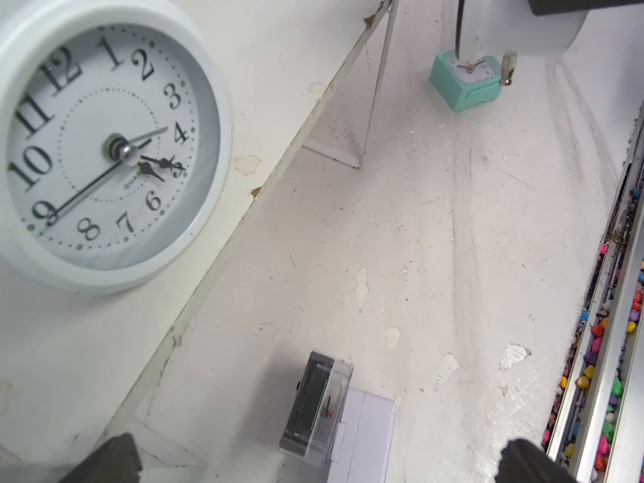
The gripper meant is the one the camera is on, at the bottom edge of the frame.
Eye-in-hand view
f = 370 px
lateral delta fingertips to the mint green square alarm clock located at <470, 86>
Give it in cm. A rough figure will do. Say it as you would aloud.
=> Sixteen centimetres right.
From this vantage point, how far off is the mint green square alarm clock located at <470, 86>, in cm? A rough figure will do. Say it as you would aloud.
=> Forty centimetres.
